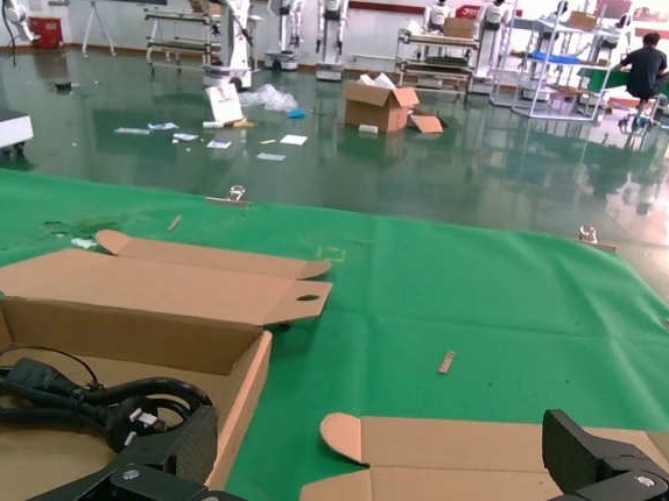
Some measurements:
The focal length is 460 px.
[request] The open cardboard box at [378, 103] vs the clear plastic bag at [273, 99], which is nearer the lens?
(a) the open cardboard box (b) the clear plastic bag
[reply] a
